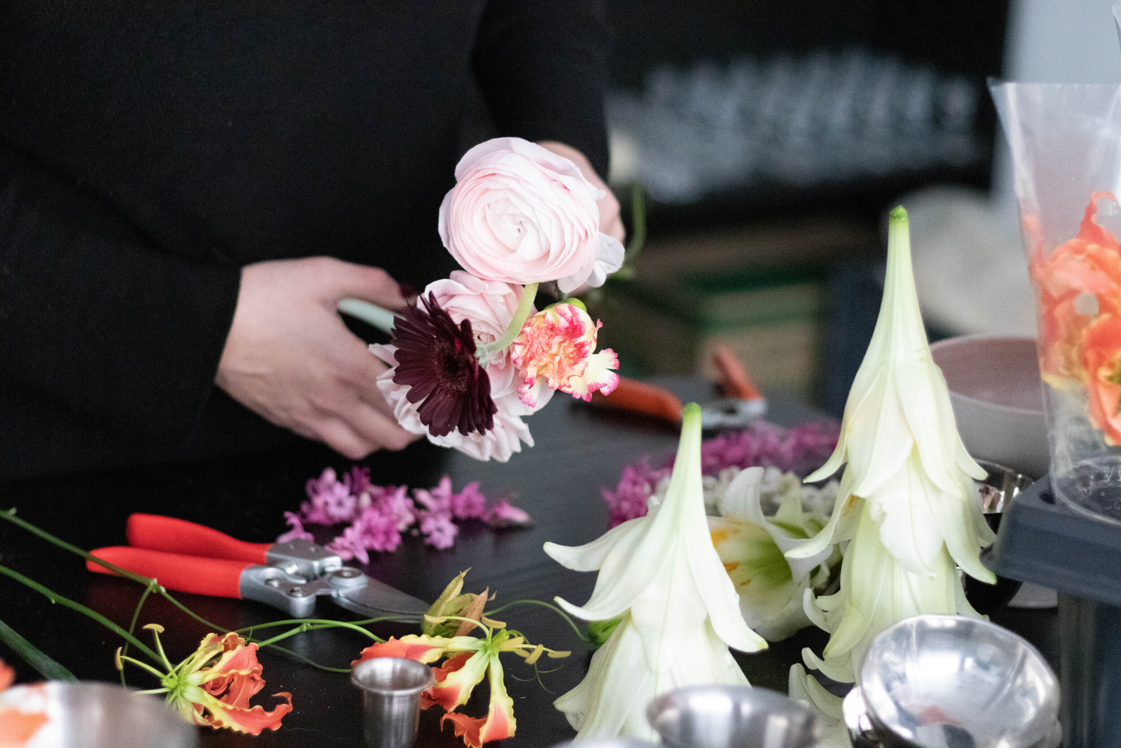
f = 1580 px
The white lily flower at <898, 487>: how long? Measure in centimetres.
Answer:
23.0 cm.
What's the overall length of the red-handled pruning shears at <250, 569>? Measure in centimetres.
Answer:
19.3 cm.
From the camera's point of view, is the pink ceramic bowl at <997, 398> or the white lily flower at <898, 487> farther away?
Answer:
The pink ceramic bowl.
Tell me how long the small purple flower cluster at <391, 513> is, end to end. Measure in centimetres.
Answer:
15.7 cm.
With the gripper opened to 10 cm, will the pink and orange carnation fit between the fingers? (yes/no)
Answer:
Yes.
